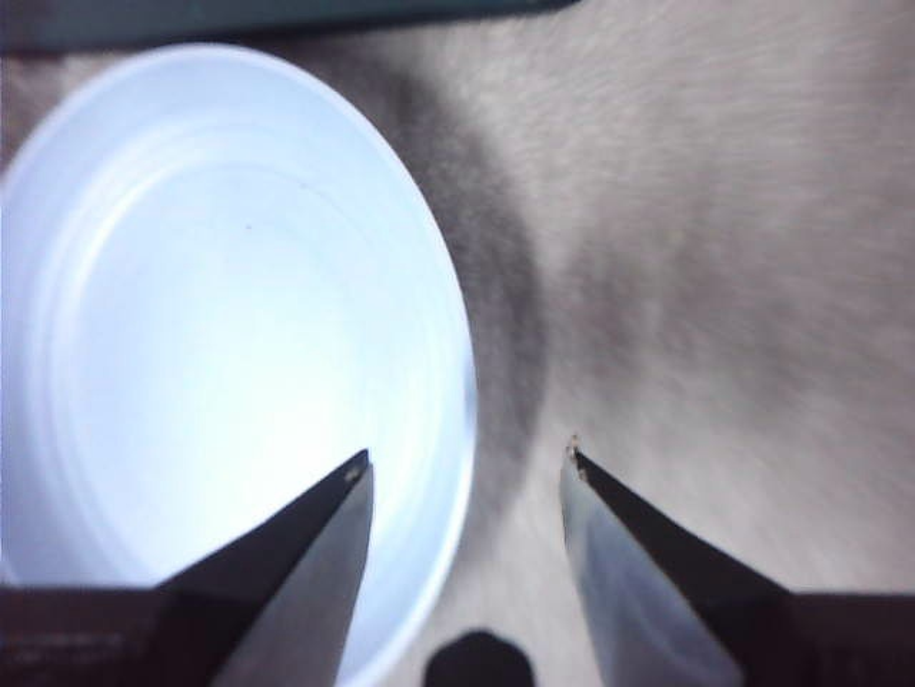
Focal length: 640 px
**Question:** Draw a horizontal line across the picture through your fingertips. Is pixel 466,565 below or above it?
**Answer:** Below.

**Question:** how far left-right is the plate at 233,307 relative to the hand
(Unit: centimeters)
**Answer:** Left by 8.0 cm.

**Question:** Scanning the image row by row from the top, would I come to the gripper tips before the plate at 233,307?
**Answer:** No.

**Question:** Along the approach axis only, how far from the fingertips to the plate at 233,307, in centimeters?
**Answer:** 10.2 cm.

